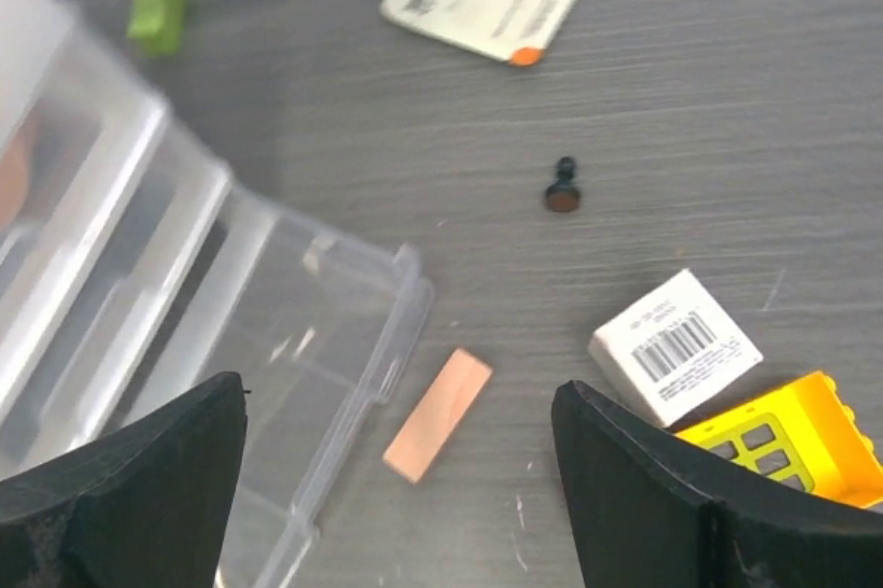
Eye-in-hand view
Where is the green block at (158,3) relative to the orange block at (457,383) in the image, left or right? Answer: left
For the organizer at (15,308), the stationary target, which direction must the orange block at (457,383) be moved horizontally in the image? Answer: left
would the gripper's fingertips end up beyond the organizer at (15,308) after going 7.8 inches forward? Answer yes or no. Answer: Yes
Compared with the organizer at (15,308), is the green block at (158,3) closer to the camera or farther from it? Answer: farther
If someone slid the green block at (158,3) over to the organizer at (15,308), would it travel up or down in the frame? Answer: down
